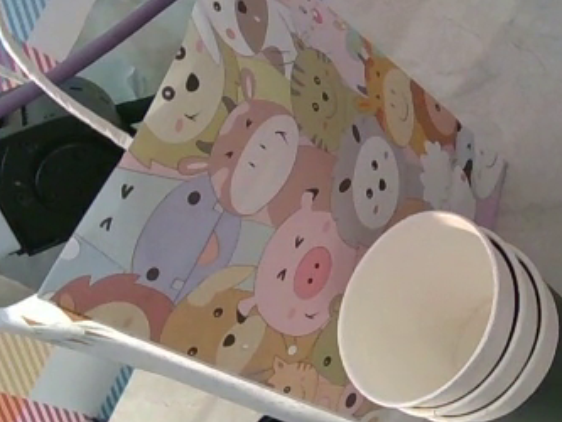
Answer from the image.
[INFO] the point at [127, 225]-to-point at [301, 400] depth gap: 0.07 m.
[INFO] the point at [495, 373]-to-point at [319, 409] depth gap: 0.10 m.
[INFO] the point at [434, 370]-to-point at [524, 78] depth gap: 0.16 m.
[INFO] distance from camera to the point at [409, 151]: 0.38 m.
